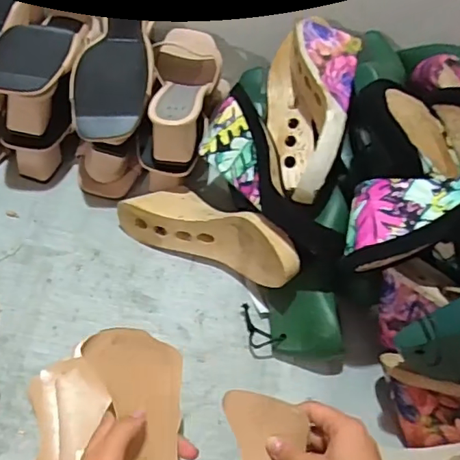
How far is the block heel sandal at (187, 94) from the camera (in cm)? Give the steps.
Opposite edges: (191, 29), (175, 163)
Actual span ≈ 17.1 cm
Span in the image = sqrt((191 - 175)^2 + (163 - 29)^2) = 135 px
Focal length ≈ 520 px
Distance = focal length * actual span / span in the image = 520 * 17.1 / 135 = 65.9 cm
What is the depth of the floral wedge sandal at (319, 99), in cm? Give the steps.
Opposite edges: (322, 18), (289, 197)
Actual span ≈ 21.5 cm
Span in the image = sqrt((322 - 289)^2 + (197 - 18)^2) = 182 px
Distance = focal length * actual span / span in the image = 520 * 21.5 / 182 = 61.4 cm
